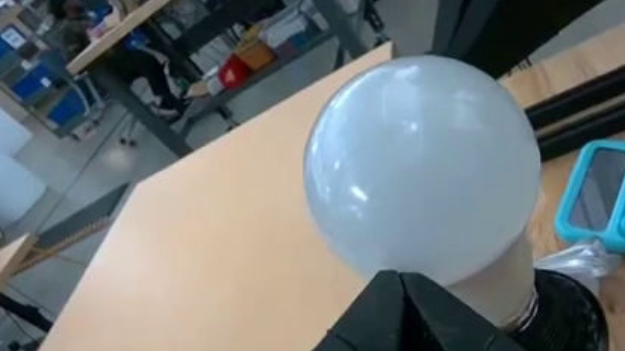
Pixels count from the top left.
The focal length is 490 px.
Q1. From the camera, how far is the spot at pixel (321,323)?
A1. 0.52 m.

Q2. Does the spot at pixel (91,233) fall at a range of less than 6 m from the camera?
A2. Yes.

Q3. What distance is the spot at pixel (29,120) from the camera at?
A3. 5.75 m.

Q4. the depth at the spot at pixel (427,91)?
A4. 0.12 m.

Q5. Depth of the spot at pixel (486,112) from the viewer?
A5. 0.11 m.

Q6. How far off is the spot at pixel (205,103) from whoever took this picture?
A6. 2.97 m.

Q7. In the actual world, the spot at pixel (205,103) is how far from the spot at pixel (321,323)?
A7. 2.60 m.

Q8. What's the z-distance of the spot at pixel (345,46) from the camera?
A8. 2.29 m.

